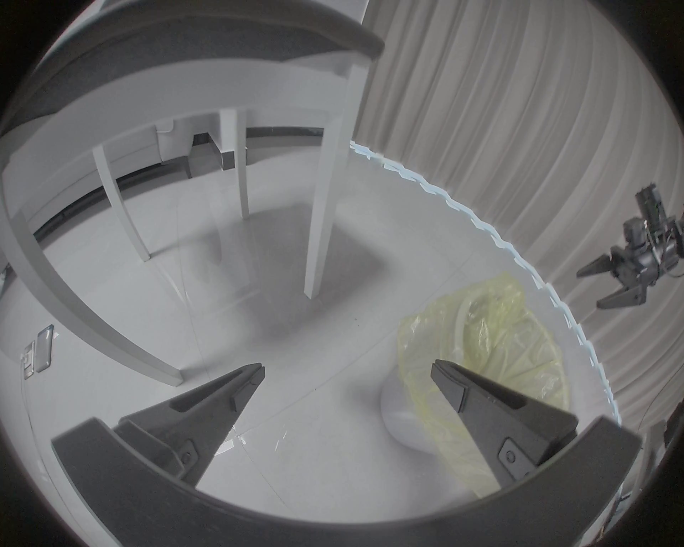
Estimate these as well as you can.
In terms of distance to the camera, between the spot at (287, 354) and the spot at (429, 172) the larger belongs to the spot at (429, 172).
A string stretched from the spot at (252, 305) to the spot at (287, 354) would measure 13.5 centimetres.
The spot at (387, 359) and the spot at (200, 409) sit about 37.6 centimetres from each other.
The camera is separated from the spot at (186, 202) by 55.0 centimetres.
